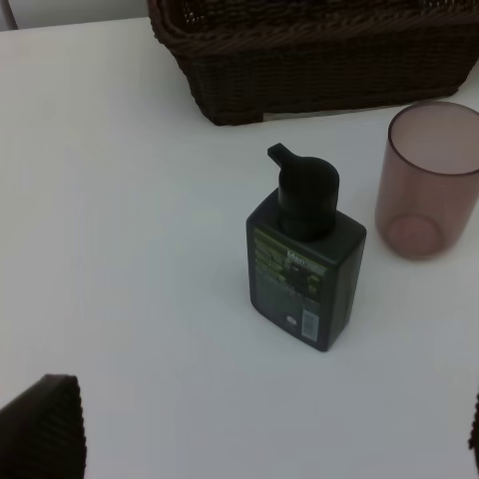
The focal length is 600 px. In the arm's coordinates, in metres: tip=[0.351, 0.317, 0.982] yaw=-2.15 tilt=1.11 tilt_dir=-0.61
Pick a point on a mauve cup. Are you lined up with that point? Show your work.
Mauve cup: at (435, 180)
Going straight down, the gripper lands: below the picture
Gap right in the picture ≈ 0.111 m
Gap up in the picture ≈ 0.205 m
Picture right, in the arm's axes = (cos(yaw), sin(yaw)) = (cos(-2.15), sin(-2.15)) = (-0.547, -0.837)
Picture up, in the arm's axes = (-sin(yaw), cos(yaw)) = (0.837, -0.547)
Move = gap right * picture right + gap up * picture up = 0.111 * (-0.547, -0.837) + 0.205 * (0.837, -0.547) = (0.111, -0.205) m
New position = tip + move = (0.351, 0.317) + (0.111, -0.205) = (0.462, 0.112) m
Distance to move = sqrt(0.111^2 + (-0.205)^2) = 0.233 m
Lined up (within 0.02 m)? 0.233 >= 0.02, so no
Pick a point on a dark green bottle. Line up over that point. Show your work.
Dark green bottle: at (305, 260)
Going straight down, the gripper lands: below the picture
Gap right in the picture ≈ 0.030 m
Gap up in the picture ≈ 0.148 m
Picture right, in the arm's axes = (cos(yaw), sin(yaw)) = (cos(-2.15), sin(-2.15)) = (-0.547, -0.837)
Picture up, in the arm's axes = (-sin(yaw), cos(yaw)) = (0.837, -0.547)
Move = gap right * picture right + gap up * picture up = 0.030 * (-0.547, -0.837) + 0.148 * (0.837, -0.547) = (0.107, -0.106) m
New position = tip + move = (0.351, 0.317) + (0.107, -0.106) = (0.458, 0.211) m
Distance to move = sqrt(0.107^2 + (-0.106)^2) = 0.151 m
Lined up before the move (within 0.02 m)? 0.151 >= 0.02, so no
